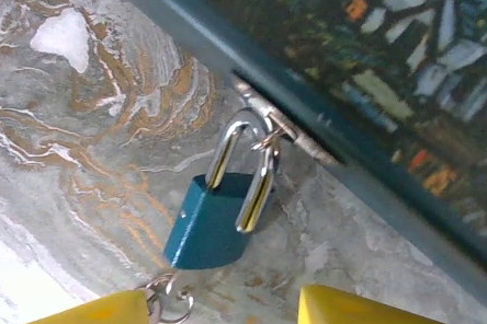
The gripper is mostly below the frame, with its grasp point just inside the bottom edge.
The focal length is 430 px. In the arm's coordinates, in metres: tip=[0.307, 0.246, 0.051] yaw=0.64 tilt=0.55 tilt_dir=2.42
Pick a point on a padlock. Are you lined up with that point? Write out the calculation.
Padlock: at (223, 206)
Where the gripper would land: (237, 275)
Offset right in the image ≈ -0.001 m
Offset up in the image ≈ 0.022 m
Image right, in the arm's axes = (cos(yaw), sin(yaw)) = (cos(0.64), sin(0.64)) = (0.802, 0.597)
Image up, in the arm's axes = (-sin(yaw), cos(yaw)) = (-0.597, 0.802)
Move = offset right * image right + offset up * image up = -0.001 * (0.802, 0.597) + 0.022 * (-0.597, 0.802) = (-0.014, 0.017) m
New position = tip + move = (0.307, 0.246) + (-0.014, 0.017) = (0.293, 0.263) m
Distance to move = sqrt((-0.014)^2 + 0.017^2) = 0.022 m
Lined up (within 0.02 m)? 0.022 >= 0.02, so no
